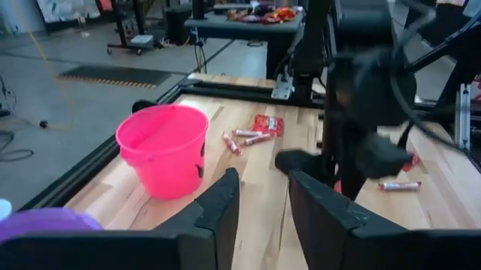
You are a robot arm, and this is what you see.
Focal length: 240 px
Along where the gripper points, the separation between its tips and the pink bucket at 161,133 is 34.7 centimeters.
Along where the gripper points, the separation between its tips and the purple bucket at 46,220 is 9.7 centimeters.
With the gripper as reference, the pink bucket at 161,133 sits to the left.
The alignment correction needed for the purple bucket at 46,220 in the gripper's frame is 20.3 centimeters left and 10.2 centimeters down.
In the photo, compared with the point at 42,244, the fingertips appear higher.
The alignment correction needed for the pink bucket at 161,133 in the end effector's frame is 16.9 centimeters left and 9.9 centimeters down.
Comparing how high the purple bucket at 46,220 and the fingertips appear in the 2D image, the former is lower.
